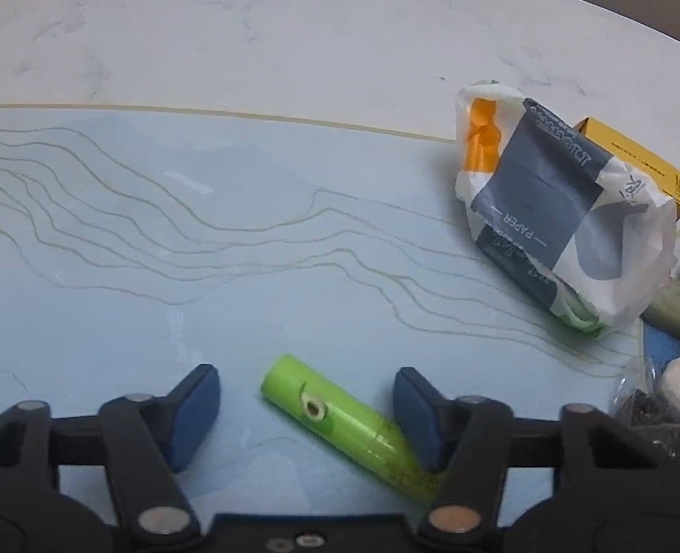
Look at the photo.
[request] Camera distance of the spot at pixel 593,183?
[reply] 164 mm
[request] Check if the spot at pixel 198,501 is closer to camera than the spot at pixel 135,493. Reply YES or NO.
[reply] NO
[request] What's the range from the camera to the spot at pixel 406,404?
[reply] 142 mm
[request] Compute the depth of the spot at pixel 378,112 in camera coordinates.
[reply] 261 mm
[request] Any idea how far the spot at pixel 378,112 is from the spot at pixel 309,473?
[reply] 191 mm
